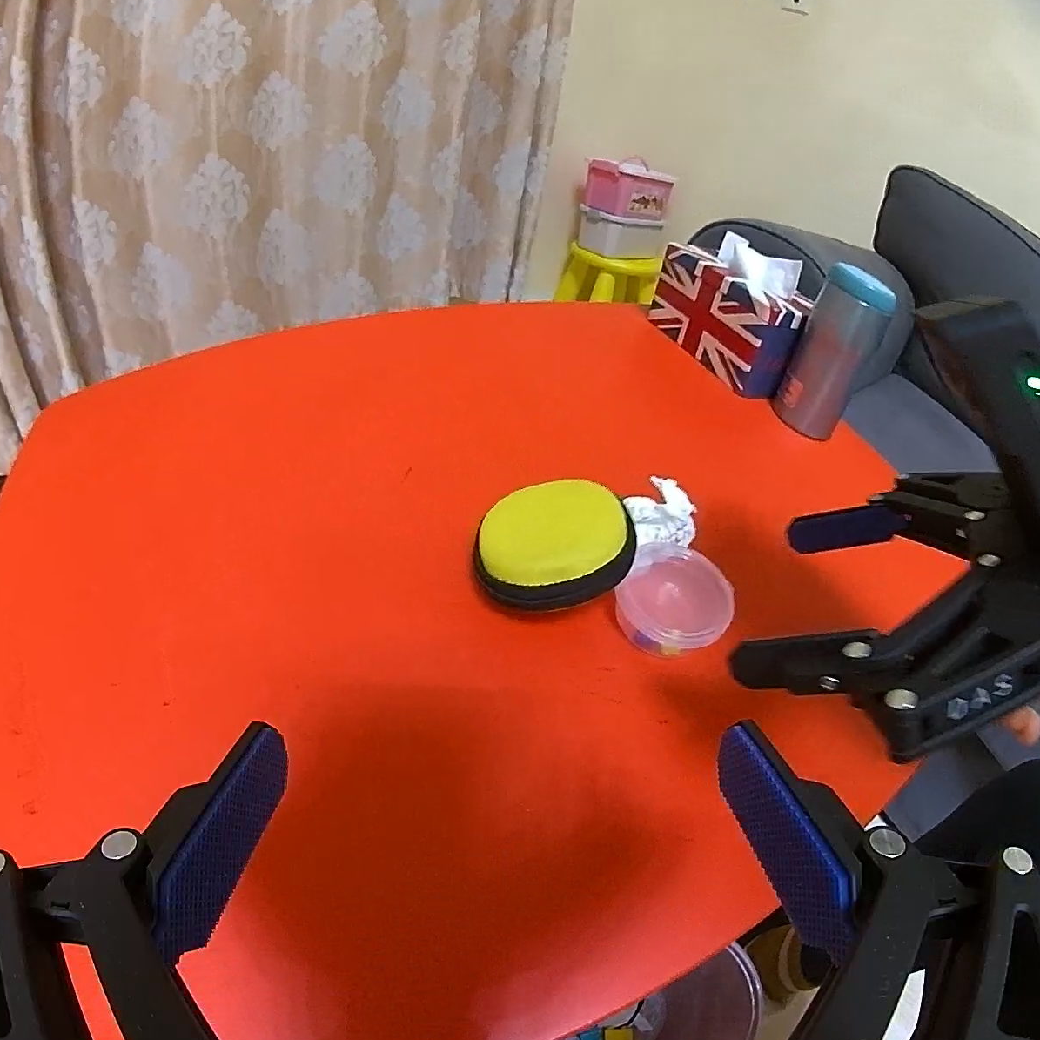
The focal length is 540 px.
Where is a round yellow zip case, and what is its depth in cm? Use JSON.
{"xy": [552, 546], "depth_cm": 23.2}
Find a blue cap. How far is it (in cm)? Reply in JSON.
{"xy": [852, 278], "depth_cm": 30.3}
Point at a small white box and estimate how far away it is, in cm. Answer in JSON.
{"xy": [606, 235], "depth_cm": 123.3}
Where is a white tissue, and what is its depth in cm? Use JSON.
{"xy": [668, 522], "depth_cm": 26.6}
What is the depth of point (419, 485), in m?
0.30
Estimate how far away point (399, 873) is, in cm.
17.4
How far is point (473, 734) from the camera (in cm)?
21.4
